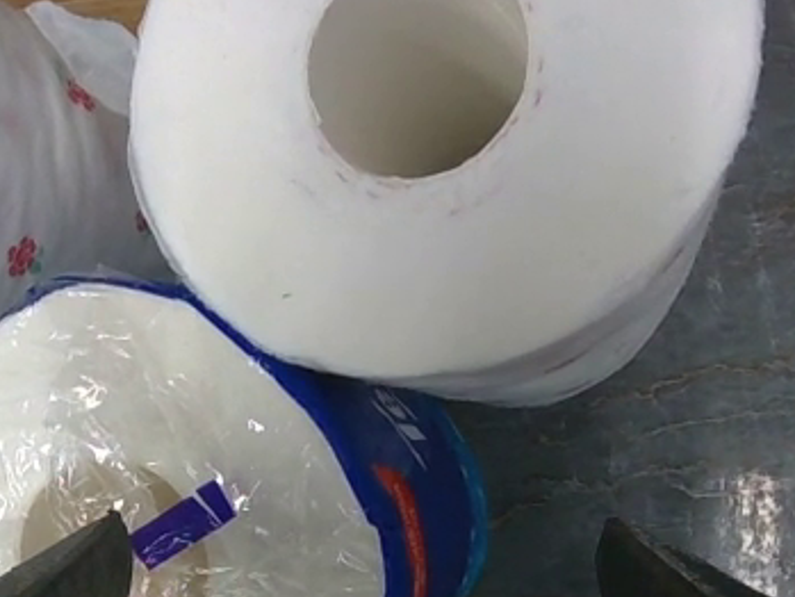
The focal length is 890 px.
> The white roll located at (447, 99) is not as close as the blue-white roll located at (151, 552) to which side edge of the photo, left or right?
Left.
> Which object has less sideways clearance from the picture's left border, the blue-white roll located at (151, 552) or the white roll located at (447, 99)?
The blue-white roll.
